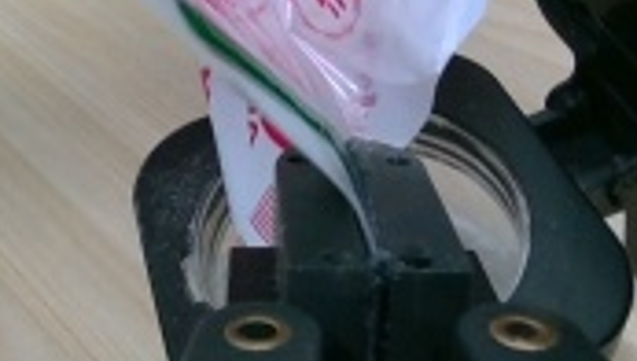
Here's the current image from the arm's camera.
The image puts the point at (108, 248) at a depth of 24.6 cm.
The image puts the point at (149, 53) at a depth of 30.4 cm.
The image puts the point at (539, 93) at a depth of 26.4 cm.
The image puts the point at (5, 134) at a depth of 28.5 cm.
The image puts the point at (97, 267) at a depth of 24.2 cm.
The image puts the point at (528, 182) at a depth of 13.9 cm.
